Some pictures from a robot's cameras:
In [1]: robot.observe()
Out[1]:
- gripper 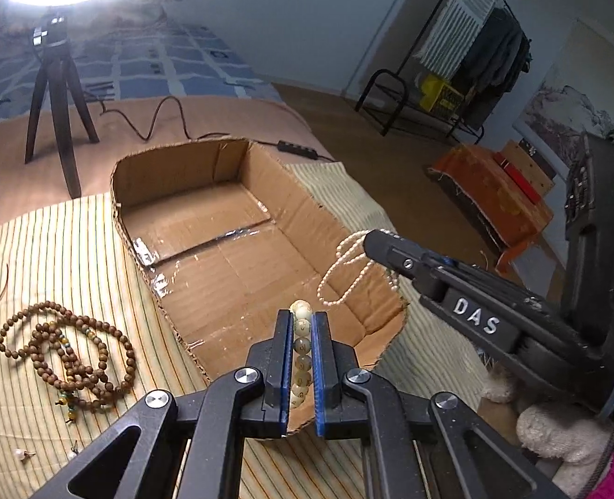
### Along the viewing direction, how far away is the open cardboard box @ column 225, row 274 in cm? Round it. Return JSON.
{"result_cm": 26}

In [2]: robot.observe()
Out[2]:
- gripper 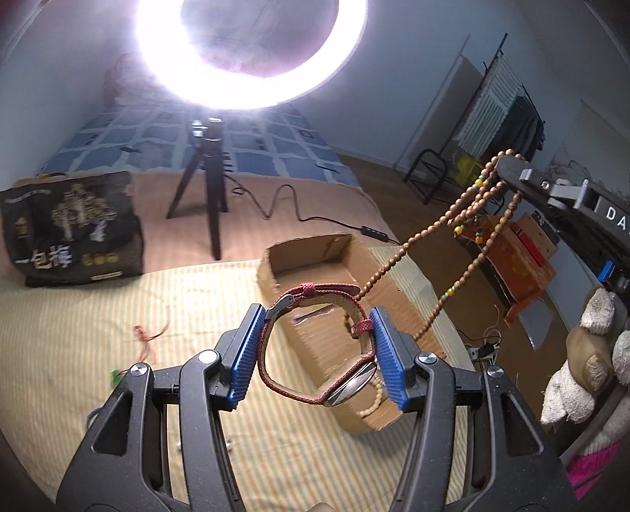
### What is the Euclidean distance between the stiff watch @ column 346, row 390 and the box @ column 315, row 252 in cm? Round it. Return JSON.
{"result_cm": 29}

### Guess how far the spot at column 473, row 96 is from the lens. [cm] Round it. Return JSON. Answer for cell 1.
{"result_cm": 180}

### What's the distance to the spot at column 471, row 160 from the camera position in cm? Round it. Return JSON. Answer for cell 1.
{"result_cm": 132}

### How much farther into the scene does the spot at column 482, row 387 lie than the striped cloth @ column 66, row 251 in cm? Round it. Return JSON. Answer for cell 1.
{"result_cm": 10}

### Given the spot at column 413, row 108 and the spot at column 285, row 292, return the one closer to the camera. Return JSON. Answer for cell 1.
{"result": "spot at column 285, row 292"}

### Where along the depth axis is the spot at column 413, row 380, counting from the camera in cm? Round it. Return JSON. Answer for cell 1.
{"result_cm": 27}

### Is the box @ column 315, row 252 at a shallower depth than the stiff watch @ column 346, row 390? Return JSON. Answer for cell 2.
{"result": false}

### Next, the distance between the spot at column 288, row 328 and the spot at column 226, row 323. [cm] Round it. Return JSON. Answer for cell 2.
{"result_cm": 8}

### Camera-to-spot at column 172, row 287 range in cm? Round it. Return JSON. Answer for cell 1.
{"result_cm": 23}

